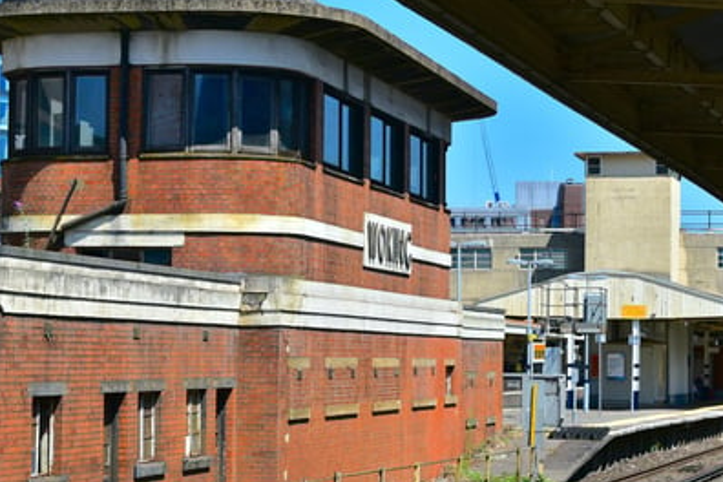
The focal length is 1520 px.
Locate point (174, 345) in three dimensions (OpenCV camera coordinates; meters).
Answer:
(-2.48, 1.39, 20.17)

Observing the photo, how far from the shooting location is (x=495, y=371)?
35678mm

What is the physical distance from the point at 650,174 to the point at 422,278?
4925cm

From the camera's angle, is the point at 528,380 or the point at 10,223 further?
the point at 528,380

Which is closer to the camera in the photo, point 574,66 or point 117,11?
point 574,66

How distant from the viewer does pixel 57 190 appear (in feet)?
76.0

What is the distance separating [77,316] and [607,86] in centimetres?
712

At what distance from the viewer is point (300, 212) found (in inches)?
906

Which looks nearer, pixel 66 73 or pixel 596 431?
pixel 66 73

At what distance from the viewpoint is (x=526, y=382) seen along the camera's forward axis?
1263 inches

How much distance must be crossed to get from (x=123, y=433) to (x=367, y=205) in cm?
849

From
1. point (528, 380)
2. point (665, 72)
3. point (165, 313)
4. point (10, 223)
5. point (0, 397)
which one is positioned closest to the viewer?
point (665, 72)

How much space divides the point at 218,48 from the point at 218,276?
11.5 ft

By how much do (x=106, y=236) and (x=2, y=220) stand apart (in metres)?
1.83

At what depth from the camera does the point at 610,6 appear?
11096mm

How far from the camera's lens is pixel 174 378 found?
20.2 m

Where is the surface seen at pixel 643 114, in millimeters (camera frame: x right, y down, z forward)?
(2891, -1301, 15554)

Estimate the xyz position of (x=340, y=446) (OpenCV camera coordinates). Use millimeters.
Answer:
(-336, 3290, 24297)

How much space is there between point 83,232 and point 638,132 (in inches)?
412

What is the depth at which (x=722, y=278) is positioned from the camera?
251 feet

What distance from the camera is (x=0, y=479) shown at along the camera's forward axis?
52.9ft

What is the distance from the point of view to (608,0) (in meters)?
9.65

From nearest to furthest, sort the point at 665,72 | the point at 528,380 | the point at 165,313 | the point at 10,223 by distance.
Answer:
the point at 665,72
the point at 165,313
the point at 10,223
the point at 528,380
